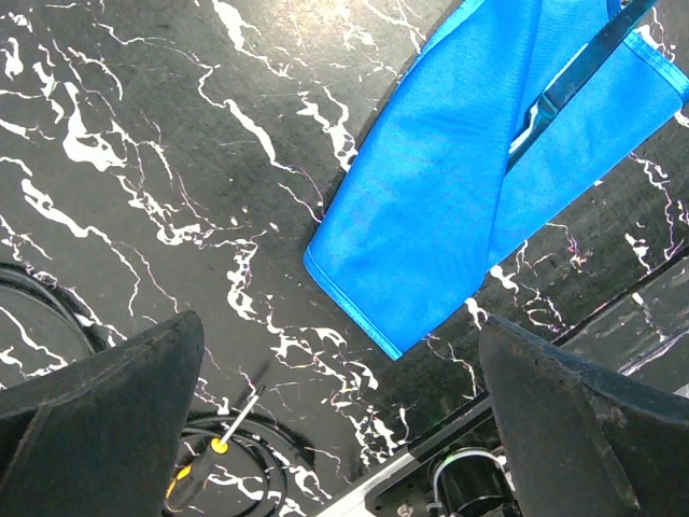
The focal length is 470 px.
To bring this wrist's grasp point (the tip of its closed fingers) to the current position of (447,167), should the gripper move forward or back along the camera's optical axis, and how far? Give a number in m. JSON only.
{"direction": "forward", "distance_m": 0.158}

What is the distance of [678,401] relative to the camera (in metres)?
0.079

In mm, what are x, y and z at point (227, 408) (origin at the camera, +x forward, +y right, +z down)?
(396, -100, 128)

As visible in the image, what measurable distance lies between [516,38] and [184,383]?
26.7 centimetres

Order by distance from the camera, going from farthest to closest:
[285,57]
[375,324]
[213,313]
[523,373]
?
[213,313] > [375,324] > [285,57] > [523,373]

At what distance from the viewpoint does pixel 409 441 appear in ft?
1.393

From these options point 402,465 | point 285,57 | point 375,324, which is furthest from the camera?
point 402,465

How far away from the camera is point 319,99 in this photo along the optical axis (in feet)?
1.008

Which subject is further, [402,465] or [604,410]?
[402,465]

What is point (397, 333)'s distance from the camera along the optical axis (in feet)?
1.135

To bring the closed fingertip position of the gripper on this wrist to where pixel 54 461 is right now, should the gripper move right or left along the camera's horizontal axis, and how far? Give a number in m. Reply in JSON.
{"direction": "left", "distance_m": 0.045}

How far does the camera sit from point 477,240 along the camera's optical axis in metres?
0.327

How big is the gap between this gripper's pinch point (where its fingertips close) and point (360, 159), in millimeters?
180

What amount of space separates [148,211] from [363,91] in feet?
0.559

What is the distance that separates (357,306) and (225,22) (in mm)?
203

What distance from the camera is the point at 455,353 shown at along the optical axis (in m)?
0.391

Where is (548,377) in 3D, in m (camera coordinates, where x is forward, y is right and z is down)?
(0.098, 0.043, 0.025)

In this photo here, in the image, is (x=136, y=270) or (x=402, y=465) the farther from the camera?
(x=402, y=465)

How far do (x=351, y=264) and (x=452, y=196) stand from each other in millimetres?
83

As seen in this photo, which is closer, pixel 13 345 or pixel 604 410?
pixel 604 410

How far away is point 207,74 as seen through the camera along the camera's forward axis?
297mm

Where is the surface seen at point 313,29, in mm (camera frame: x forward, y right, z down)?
(291, -19, -143)

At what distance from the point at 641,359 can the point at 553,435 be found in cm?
38.6

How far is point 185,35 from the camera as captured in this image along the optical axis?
0.288m

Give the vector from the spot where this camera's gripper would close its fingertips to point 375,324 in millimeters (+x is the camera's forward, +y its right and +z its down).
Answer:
(190, 24, 29)

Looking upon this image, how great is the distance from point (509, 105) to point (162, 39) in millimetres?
220

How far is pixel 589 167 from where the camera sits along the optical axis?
0.320 m
